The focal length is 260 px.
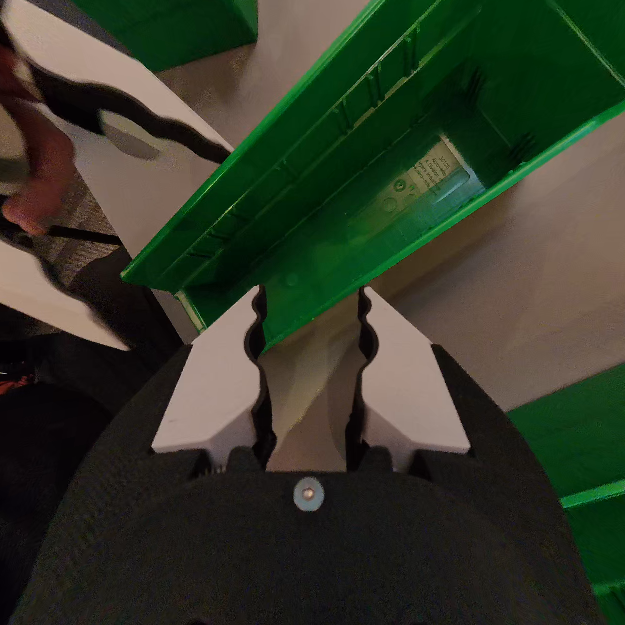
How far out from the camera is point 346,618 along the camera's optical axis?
0.037 meters

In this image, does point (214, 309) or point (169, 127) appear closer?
point (169, 127)

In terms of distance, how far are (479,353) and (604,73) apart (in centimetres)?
16.5

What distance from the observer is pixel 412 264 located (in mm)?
218

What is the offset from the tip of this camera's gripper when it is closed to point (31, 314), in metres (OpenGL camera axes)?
(-0.113, -0.016, 0.048)

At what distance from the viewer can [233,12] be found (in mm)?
213

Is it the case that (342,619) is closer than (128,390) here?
Yes

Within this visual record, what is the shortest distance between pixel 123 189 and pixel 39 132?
196 mm

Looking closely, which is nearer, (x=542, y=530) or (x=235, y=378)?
(x=542, y=530)

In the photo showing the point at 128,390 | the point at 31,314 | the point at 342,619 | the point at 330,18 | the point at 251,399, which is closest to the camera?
the point at 342,619

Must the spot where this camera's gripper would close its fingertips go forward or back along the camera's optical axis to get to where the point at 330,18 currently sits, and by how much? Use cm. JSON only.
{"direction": "forward", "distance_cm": 6.8}

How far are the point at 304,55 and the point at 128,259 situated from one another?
1.071 feet

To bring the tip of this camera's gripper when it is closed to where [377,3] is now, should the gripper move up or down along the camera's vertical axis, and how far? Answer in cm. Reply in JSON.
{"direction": "up", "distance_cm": 12.3}

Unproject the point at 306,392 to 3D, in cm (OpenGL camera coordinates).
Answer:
(-0.6, -7.9, -26.2)

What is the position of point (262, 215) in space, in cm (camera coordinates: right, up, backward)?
(-3.9, 7.6, -20.5)

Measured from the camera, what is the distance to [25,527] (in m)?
0.249

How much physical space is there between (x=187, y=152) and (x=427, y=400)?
33.1 cm

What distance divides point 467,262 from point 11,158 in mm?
279

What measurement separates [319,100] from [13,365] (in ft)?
2.143

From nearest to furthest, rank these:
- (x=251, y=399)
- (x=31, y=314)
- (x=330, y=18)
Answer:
(x=251, y=399) < (x=31, y=314) < (x=330, y=18)

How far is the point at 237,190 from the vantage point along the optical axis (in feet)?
0.558

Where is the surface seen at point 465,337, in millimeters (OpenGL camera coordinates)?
(122, -20, -210)

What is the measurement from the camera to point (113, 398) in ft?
1.153

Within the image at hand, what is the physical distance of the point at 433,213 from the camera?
205mm

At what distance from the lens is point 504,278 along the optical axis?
0.197 metres

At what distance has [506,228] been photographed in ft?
0.635

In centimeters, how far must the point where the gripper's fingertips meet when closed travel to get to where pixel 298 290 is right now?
9.9
